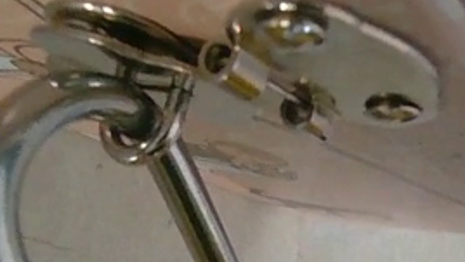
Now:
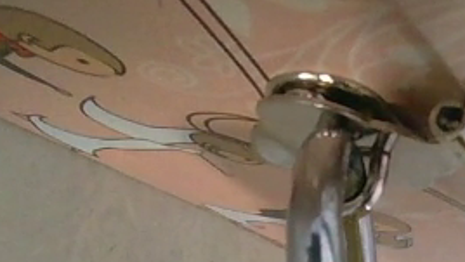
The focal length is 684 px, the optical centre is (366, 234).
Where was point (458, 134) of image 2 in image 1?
moved
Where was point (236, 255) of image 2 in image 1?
hidden
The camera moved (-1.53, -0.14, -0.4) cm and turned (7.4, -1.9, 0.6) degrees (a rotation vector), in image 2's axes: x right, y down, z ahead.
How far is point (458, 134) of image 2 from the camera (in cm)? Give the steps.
Match in image 1: it moved, so can't triangulate
Depth by eye ≈ 7.0 cm
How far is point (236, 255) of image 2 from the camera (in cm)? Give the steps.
Match in image 1: hidden, so can't triangulate
Depth by eye ≈ 13.6 cm
